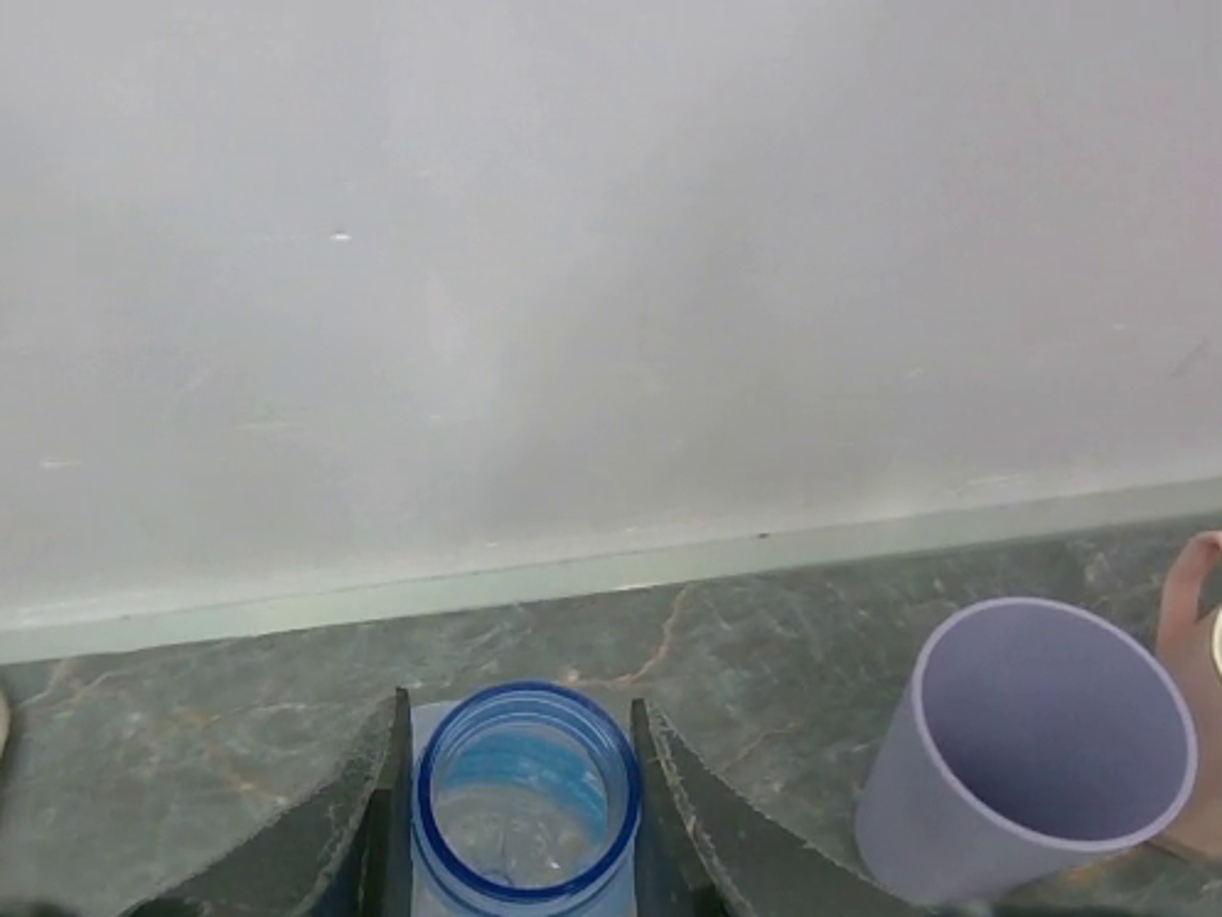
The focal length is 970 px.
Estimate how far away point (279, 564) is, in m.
0.474
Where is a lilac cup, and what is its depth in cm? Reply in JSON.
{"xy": [1036, 755], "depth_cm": 36.1}
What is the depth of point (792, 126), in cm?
31.9
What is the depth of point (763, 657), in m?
0.460
